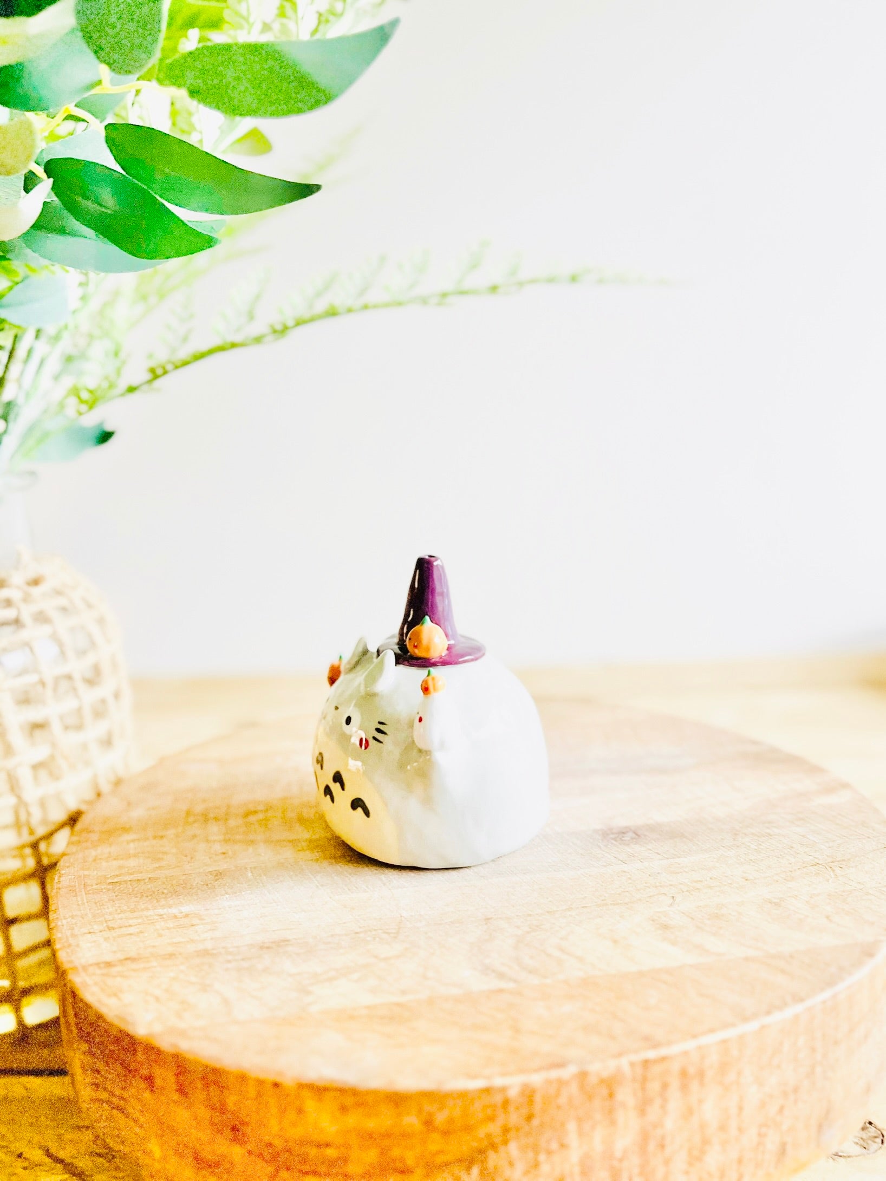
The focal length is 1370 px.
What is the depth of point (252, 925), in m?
0.45
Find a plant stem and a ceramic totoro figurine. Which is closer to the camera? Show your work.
Plant stem: pixel (358, 308), depth ≈ 51.7 cm
Ceramic totoro figurine: pixel (429, 743), depth ≈ 46.8 cm
Depths: 46.8 < 51.7
Closer: ceramic totoro figurine
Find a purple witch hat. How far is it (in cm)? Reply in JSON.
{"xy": [434, 612], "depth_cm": 50.0}
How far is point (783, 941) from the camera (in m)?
0.43
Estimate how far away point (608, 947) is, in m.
0.43
